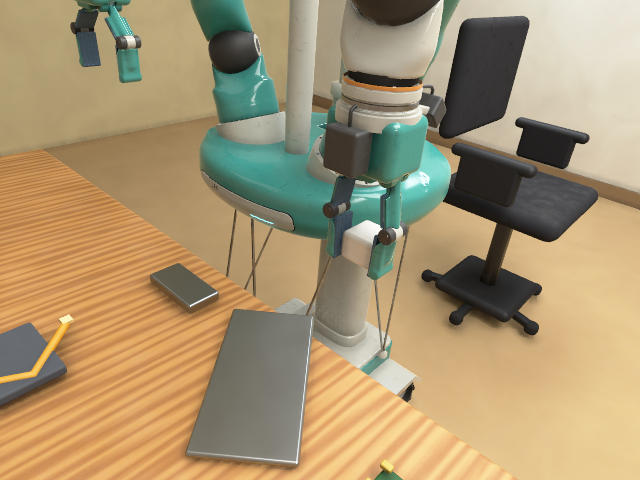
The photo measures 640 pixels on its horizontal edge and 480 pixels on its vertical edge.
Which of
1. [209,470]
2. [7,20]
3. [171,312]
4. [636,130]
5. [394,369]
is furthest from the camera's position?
[636,130]

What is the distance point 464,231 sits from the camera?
2.509 m

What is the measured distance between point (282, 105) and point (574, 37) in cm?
241.3

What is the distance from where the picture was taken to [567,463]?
1.347m

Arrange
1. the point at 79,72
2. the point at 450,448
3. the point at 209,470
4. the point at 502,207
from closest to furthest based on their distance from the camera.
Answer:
the point at 209,470, the point at 450,448, the point at 502,207, the point at 79,72

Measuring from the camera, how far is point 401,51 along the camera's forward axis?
337 mm

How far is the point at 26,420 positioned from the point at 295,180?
541 millimetres

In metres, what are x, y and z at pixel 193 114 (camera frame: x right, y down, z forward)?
(-1.012, -1.004, 3.785)

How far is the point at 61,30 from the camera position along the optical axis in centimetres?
286.5

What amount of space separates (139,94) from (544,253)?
9.338 feet

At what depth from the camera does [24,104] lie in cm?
287.5

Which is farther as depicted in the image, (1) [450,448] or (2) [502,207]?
(2) [502,207]

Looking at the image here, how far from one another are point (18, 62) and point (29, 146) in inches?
19.84

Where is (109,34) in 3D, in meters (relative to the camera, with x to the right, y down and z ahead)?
(-1.369, -1.336, 3.078)

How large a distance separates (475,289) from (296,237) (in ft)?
2.894

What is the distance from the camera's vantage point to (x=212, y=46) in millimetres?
974

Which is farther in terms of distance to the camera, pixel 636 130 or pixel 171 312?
pixel 636 130

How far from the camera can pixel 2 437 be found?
0.455 metres

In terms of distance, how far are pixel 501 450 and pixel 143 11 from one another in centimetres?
328.7

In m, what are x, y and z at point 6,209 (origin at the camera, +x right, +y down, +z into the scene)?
(-0.551, -0.054, 0.831)

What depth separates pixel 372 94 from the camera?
348mm

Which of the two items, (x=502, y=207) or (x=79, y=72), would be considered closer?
(x=502, y=207)

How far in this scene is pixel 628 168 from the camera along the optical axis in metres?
2.922
